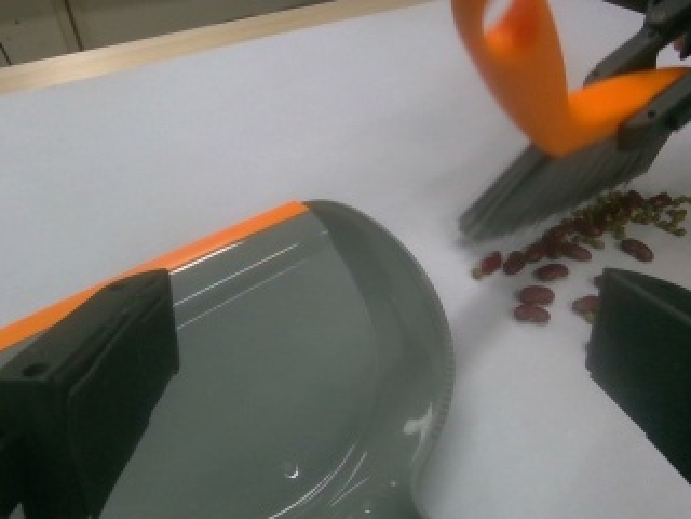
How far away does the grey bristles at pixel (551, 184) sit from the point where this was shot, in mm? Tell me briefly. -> The grey bristles at pixel (551, 184) sits 234 mm from the camera.
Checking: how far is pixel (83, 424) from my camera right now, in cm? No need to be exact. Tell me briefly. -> Pixel (83, 424) is at a depth of 6 cm.
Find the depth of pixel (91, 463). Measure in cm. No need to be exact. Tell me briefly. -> In camera coordinates, pixel (91, 463) has a depth of 6 cm.
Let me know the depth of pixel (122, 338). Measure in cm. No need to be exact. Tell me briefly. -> Seen from the camera, pixel (122, 338) lies at a depth of 7 cm.
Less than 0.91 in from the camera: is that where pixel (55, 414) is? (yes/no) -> no
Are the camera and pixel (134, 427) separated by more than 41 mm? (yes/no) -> yes
